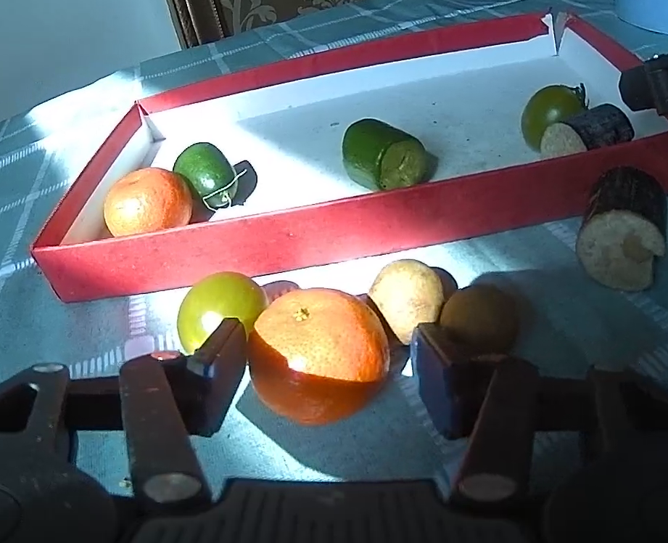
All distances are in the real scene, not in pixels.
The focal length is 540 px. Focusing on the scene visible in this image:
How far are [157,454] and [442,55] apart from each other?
34.5 centimetres

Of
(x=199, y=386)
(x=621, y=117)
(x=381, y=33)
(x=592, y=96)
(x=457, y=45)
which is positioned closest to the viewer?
(x=199, y=386)

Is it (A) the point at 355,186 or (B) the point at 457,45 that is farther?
(B) the point at 457,45

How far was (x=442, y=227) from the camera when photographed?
8.59 inches

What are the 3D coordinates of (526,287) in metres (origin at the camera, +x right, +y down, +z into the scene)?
(0.073, 0.007, 0.198)

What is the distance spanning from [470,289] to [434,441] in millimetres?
49

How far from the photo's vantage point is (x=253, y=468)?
16.1cm

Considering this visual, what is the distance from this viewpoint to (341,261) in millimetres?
231

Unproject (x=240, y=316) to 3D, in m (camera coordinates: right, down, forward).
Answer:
(-0.031, 0.015, 0.176)

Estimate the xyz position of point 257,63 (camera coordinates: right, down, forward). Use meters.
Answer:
(-0.076, -0.203, 0.502)

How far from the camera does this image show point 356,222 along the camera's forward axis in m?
0.214

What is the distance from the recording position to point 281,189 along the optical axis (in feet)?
0.945

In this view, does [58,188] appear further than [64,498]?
Yes

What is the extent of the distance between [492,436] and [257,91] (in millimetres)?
335

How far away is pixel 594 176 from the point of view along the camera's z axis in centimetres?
20.3

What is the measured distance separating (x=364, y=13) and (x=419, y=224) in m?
0.451

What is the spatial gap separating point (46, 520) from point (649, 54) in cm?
43.2

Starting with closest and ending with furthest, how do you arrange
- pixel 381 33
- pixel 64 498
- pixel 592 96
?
pixel 64 498, pixel 592 96, pixel 381 33

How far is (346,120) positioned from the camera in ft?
1.093

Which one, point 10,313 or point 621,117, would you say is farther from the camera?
point 10,313

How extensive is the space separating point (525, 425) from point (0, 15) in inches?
35.44

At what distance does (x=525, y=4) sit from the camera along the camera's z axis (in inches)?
19.33

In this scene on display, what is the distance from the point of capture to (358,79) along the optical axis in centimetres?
36.0
